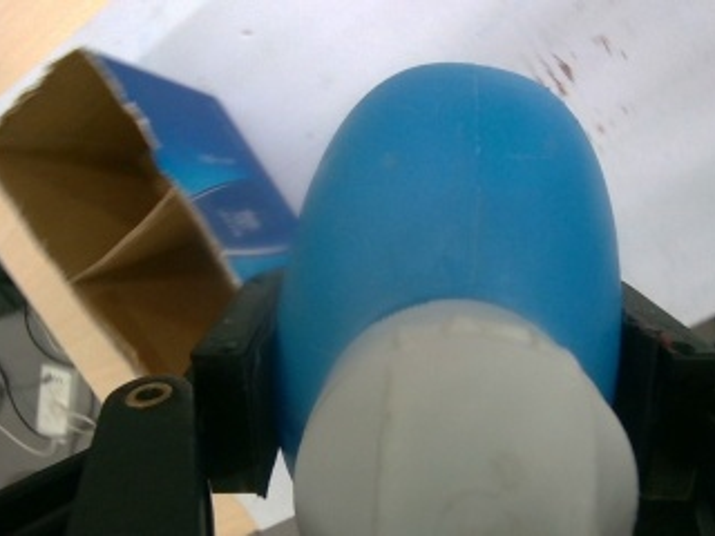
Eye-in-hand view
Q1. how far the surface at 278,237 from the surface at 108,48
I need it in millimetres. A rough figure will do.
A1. 250

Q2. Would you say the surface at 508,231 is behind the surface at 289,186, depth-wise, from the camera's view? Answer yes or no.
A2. No.

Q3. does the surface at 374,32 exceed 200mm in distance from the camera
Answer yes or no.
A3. Yes.

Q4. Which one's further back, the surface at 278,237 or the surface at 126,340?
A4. surface at 278,237

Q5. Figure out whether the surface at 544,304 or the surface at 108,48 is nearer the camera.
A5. surface at 544,304

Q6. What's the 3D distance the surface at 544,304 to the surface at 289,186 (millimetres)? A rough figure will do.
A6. 384

